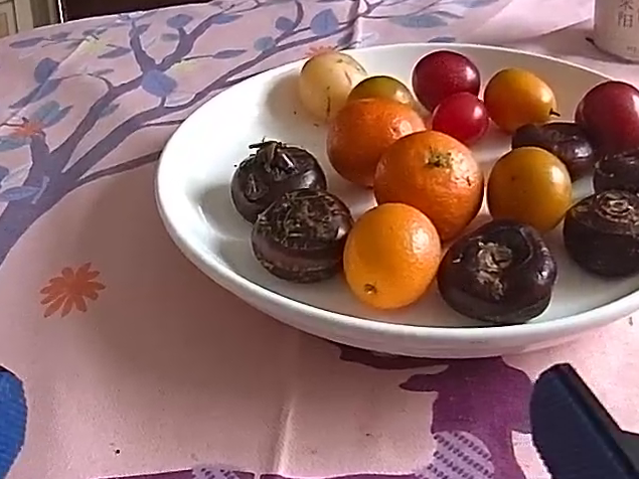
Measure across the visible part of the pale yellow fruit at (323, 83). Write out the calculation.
True span ~ 3.9 cm
Endpoints: (303, 105), (350, 56)
Apparent span = sqrt((350 - 303)**2 + (105 - 56)**2) = 68 px
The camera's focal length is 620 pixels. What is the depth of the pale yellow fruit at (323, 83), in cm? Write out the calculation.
Distance = focal length * true span / apparent span = 620 * 3.9 / 68 = 35.6 cm
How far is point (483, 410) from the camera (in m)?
0.192
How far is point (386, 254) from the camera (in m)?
0.209
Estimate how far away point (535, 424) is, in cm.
10.7
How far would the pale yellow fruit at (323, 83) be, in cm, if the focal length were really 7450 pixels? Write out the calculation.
Distance = focal length * true span / apparent span = 7450 * 3.9 / 68 = 427.3 cm
